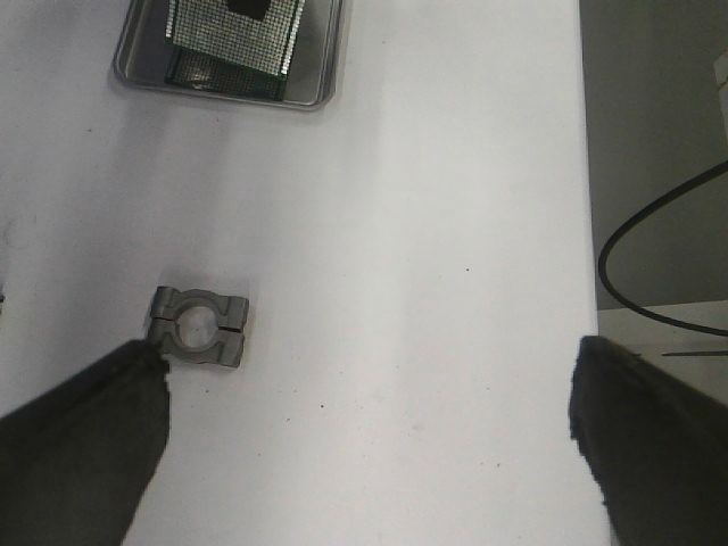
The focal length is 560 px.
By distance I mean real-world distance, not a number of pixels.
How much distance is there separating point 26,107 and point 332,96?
19.6cm

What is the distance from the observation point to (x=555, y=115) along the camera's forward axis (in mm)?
395

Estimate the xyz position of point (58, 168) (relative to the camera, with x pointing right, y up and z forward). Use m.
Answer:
(-0.190, 0.049, 0.348)

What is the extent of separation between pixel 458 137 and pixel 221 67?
0.168m

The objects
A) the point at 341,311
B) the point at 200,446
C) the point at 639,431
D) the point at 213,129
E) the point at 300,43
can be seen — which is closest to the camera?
the point at 639,431

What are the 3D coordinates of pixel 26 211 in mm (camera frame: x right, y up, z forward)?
(-203, 22, 338)

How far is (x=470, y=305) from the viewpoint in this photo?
0.344 m

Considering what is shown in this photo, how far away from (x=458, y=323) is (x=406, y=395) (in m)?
0.054

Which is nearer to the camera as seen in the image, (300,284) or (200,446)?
(200,446)

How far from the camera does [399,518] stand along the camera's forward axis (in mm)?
303

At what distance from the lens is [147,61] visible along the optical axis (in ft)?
1.231

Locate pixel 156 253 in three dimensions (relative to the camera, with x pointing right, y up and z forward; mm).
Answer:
(-125, -3, 336)

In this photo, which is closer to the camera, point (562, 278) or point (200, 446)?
point (200, 446)

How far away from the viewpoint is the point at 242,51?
0.365 meters

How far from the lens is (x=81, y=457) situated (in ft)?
0.241

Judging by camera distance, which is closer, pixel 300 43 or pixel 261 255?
pixel 261 255

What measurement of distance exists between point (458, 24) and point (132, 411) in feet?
1.290

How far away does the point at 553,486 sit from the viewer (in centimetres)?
31.5

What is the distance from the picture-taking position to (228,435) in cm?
30.8

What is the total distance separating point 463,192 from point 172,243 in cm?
18.8

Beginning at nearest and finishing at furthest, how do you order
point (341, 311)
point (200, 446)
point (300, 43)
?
1. point (200, 446)
2. point (341, 311)
3. point (300, 43)

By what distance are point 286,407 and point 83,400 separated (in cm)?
25.1

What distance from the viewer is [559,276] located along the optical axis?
355mm
